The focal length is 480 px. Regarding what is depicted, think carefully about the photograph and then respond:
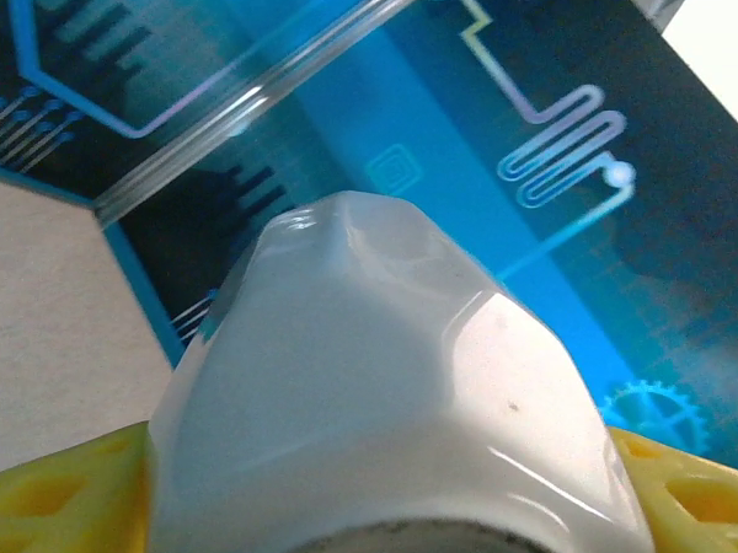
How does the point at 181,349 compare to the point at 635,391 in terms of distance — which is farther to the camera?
the point at 181,349

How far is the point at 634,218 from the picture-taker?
0.72 metres

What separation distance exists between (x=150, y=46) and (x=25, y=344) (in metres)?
0.43

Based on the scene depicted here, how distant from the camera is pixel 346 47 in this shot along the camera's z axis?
2.766 ft

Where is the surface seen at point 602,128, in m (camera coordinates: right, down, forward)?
(0.363, -0.231, 0.744)

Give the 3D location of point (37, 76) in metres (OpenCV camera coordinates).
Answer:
(-0.430, -0.259, 0.616)

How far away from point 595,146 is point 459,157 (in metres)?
0.21

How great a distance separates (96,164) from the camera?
0.81 meters

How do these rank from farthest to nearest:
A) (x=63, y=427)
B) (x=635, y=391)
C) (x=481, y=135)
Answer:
1. (x=481, y=135)
2. (x=635, y=391)
3. (x=63, y=427)

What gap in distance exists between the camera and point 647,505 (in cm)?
6.5

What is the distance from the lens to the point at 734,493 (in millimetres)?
65

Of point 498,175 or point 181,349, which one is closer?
point 498,175

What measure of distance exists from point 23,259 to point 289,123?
1.518ft

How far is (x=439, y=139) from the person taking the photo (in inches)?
31.35

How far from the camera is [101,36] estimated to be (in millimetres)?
618

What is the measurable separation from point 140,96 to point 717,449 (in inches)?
39.30

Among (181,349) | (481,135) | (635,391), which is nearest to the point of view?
(635,391)

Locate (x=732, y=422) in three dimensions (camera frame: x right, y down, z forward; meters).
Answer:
(0.516, 0.207, 0.672)

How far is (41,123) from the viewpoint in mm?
677

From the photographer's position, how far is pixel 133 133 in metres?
0.79

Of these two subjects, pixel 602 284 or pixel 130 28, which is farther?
pixel 602 284

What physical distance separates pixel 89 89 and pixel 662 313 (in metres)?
0.89

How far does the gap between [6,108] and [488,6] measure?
2.425 feet
